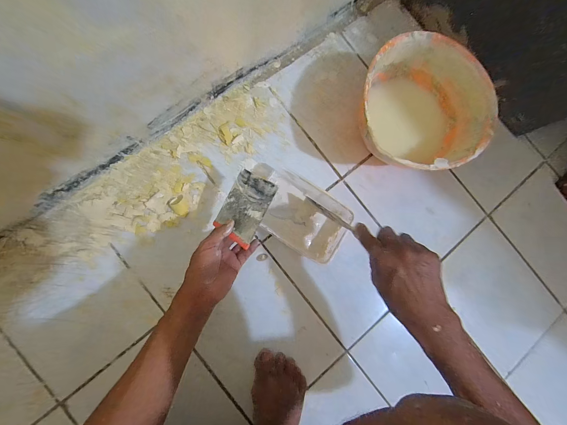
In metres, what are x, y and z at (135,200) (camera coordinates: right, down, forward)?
(-0.261, -0.021, 0.426)

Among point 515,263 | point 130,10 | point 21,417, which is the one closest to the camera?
point 130,10

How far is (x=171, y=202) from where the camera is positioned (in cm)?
43.3

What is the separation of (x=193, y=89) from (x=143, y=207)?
22.0 centimetres

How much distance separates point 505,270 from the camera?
50.9 cm

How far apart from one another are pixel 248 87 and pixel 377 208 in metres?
0.350

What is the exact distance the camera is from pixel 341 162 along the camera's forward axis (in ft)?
1.593

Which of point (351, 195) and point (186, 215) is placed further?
point (351, 195)

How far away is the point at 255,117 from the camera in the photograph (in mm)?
472

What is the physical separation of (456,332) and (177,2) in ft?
1.530

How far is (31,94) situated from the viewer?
250 mm

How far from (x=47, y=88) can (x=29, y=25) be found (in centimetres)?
6.7

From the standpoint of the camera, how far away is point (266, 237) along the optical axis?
45.5cm

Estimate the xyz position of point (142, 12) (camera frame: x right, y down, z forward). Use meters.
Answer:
(-0.148, -0.209, 0.253)

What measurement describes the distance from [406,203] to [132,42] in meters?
0.502

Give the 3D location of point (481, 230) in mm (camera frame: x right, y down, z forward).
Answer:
(421, 39, 517)

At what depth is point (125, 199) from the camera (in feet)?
1.392

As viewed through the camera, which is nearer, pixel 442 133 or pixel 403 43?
pixel 403 43

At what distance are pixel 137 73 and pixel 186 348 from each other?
343mm

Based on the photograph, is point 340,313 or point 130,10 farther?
point 340,313

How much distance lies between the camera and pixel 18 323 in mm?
393

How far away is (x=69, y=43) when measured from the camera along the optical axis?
23.2 centimetres

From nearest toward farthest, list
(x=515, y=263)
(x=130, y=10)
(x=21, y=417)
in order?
(x=130, y=10) < (x=21, y=417) < (x=515, y=263)
